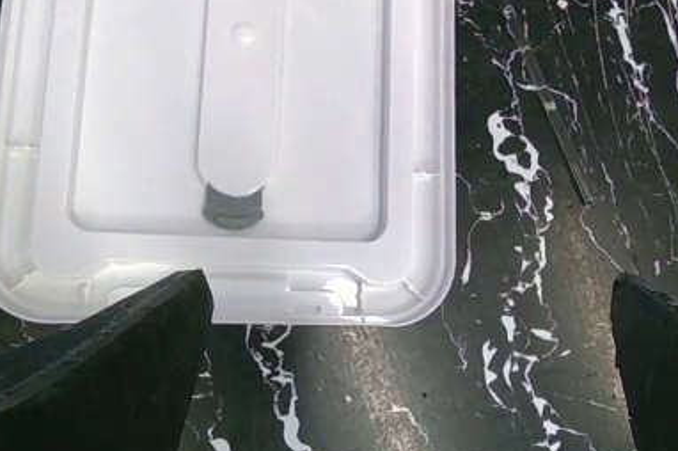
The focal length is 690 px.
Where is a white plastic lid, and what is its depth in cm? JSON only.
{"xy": [224, 98], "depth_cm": 34.6}
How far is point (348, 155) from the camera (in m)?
0.361
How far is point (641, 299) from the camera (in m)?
0.129
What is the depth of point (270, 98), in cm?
35.3
